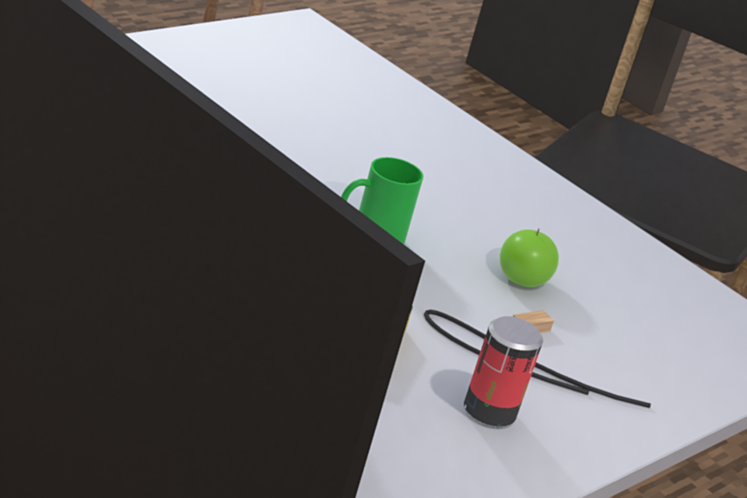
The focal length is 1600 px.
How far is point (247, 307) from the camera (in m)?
1.474
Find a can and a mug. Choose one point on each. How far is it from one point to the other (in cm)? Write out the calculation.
Can: at (503, 371), depth ~ 185.5 cm
Mug: at (390, 194), depth ~ 214.0 cm
Difference in the image plane ~ 25.0 cm
Depth difference = 214.0 - 185.5 = 28.5 cm
Distance = sqrt(difference in the image plane**2 + depth difference**2) = sqrt(25.0**2 + 28.5**2) = 37.9 cm
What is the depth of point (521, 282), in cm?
217.5
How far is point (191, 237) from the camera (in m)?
1.514
